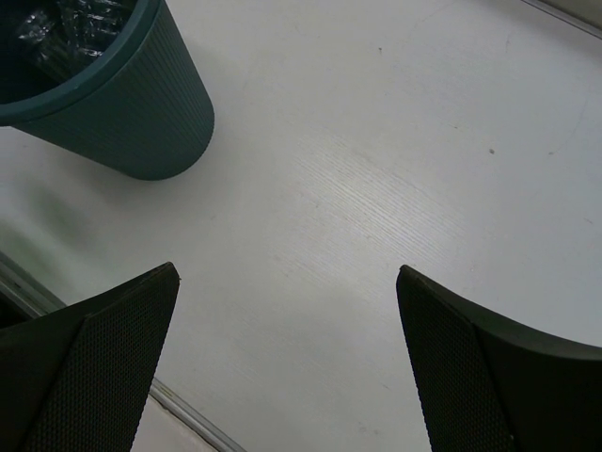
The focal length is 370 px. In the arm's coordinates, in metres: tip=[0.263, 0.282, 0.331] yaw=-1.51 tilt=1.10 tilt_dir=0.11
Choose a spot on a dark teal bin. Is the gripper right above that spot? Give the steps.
Dark teal bin: pixel (134, 113)
Where the gripper would land: (319, 297)
Offset right in the picture: about -0.157 m
Offset up in the picture: about 0.154 m
Picture right, in the arm's axes = (cos(yaw), sin(yaw)) = (cos(-1.51), sin(-1.51)) = (0.061, -0.998)
Picture up, in the arm's axes = (-sin(yaw), cos(yaw)) = (0.998, 0.061)
Move = offset right * picture right + offset up * picture up = -0.157 * (0.061, -0.998) + 0.154 * (0.998, 0.061) = (0.144, 0.166) m
Target = tip + move = (0.263, 0.282) + (0.144, 0.166) = (0.407, 0.448) m
Length of the move = sqrt(0.144^2 + 0.166^2) = 0.220 m
Lined up (within 0.02 m)? 0.220 >= 0.02, so no
